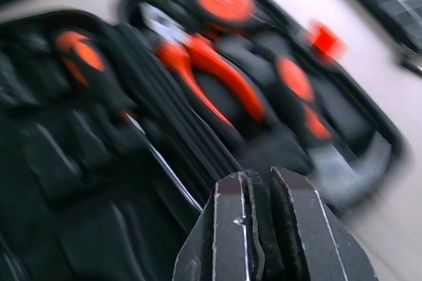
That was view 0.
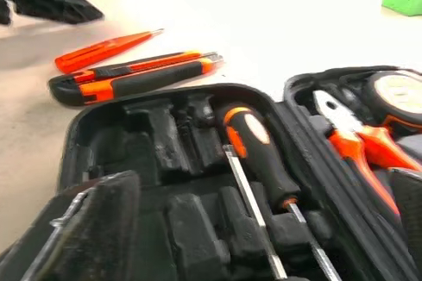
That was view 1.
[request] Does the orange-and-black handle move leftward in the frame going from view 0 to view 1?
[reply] no
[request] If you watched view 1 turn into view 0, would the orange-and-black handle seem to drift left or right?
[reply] left
